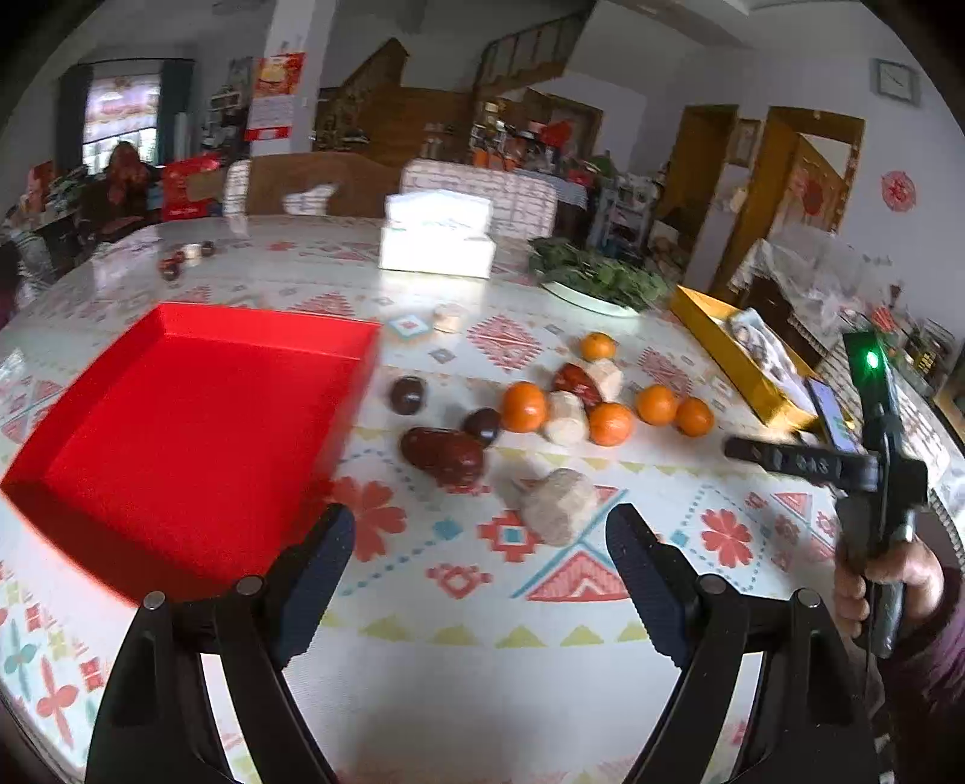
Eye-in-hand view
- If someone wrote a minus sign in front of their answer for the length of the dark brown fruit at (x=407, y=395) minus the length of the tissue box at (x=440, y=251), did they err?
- no
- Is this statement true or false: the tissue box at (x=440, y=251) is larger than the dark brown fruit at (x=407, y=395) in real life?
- true
